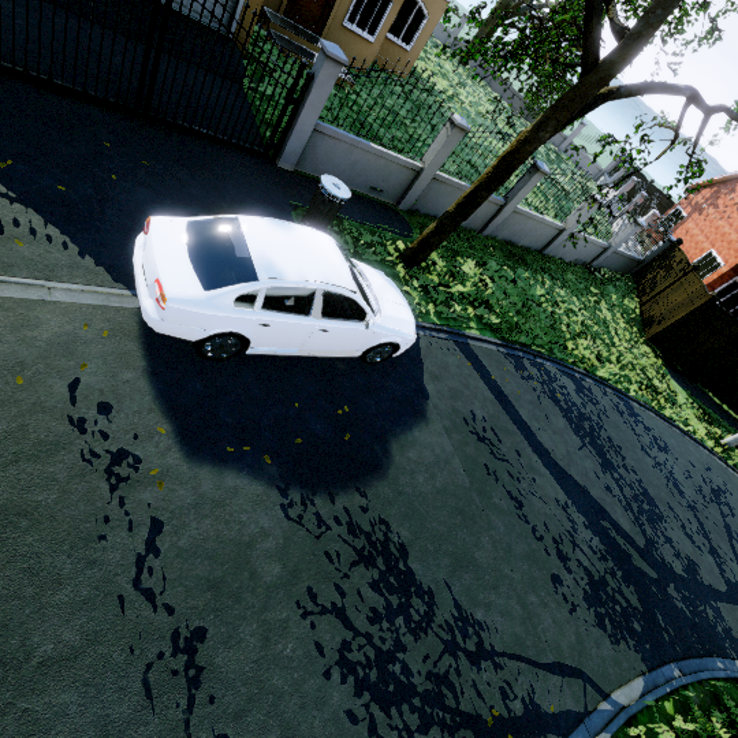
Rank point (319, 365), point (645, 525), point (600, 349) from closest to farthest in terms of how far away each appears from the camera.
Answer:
1. point (319, 365)
2. point (645, 525)
3. point (600, 349)

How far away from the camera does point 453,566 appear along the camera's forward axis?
19.9ft

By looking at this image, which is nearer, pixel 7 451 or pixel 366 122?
pixel 7 451

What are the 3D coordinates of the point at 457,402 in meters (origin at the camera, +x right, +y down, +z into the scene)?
(1.67, 0.65, 8.39)

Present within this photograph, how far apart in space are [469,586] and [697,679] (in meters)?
4.95

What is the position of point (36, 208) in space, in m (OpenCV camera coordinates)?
(-4.39, -2.11, 5.67)

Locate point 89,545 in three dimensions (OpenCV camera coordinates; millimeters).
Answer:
(-2579, 1635, 3931)

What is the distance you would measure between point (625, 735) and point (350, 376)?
636 centimetres

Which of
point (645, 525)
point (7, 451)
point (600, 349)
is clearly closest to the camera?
point (7, 451)

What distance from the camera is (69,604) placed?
3615mm

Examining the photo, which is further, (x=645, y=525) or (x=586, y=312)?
(x=586, y=312)

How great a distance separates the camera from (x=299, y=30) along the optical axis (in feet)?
47.8

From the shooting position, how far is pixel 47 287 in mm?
5210

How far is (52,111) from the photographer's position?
22.3 feet

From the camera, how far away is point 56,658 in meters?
3.39

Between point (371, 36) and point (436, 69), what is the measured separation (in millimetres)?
12652

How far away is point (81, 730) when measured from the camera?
3239 millimetres

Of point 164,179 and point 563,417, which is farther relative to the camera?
point 563,417

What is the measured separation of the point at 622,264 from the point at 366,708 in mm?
21226

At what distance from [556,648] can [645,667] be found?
2074 millimetres

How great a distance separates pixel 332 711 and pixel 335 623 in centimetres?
76

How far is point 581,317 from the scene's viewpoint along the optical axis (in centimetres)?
1483

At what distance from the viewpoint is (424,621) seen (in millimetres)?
5354
